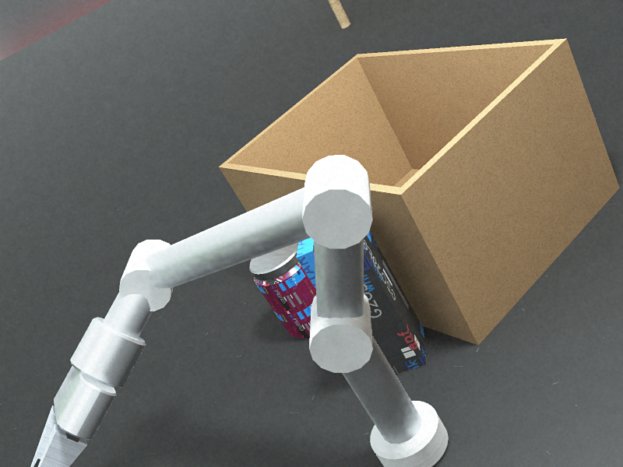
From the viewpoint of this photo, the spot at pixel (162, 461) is 101 centimeters away.
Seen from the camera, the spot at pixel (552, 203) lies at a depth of 94 centimeters.
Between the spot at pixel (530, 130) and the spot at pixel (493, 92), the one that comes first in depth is the spot at pixel (530, 130).
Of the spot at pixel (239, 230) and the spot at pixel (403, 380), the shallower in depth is the spot at pixel (239, 230).
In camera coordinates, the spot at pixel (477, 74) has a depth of 105 centimeters.
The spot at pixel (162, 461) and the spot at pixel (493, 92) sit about 65 centimeters from each other.
